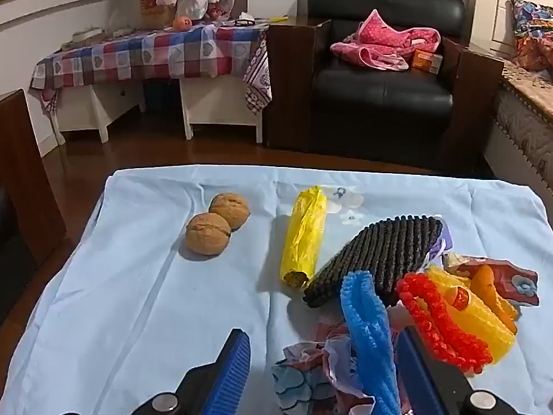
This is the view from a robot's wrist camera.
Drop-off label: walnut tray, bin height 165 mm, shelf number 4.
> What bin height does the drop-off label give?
165 mm
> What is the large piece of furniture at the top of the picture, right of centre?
It is a black armchair with dark wooden sides.
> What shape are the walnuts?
Roughly round.
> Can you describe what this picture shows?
A gripper reaches over a table covered in light blue cloth, with two walnuts, a yellow wrapped item, a black ridged object and a pile of colourful things on it, in a room with a dark armchair behind.
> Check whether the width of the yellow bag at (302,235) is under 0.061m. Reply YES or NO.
YES
